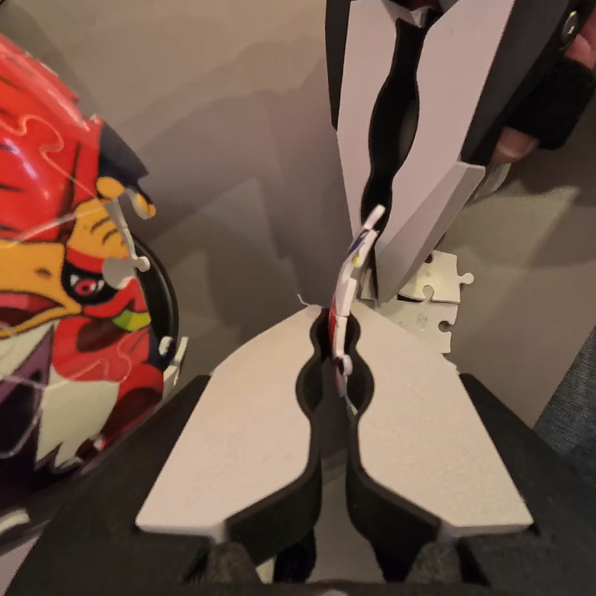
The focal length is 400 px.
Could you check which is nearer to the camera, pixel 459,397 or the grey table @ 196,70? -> Pixel 459,397
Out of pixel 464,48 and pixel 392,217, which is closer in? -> Pixel 464,48
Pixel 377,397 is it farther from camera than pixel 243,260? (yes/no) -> No
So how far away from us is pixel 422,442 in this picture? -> 72 mm
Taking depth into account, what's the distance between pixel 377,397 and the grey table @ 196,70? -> 175 mm
